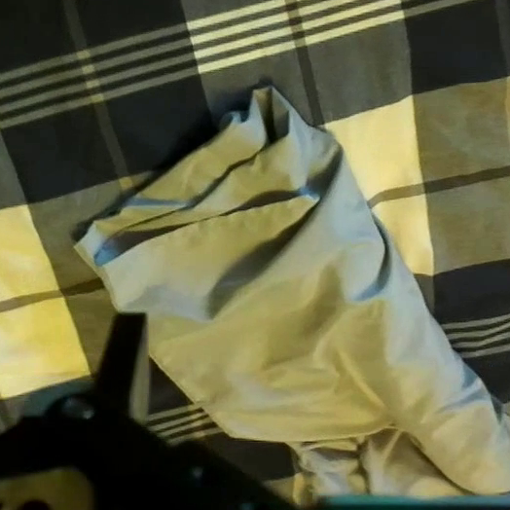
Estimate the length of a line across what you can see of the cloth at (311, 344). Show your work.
Actual span ≈ 19.8 cm
Opposite edges: (209, 415), (412, 276)
Span in pixels = √((412 − 209)² + (415 − 276)²) = 246 px
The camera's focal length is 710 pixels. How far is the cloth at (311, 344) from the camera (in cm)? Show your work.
Depth = focal length × actual span / span in pixels = 710 × 19.8 / 246 = 57.1 cm
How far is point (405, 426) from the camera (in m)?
0.61
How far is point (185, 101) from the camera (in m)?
0.54
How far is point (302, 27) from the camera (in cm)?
52.9
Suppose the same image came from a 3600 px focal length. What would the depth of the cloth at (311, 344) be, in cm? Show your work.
Depth = focal length × actual span / span in pixels = 3600 × 19.8 / 246 = 289.8 cm
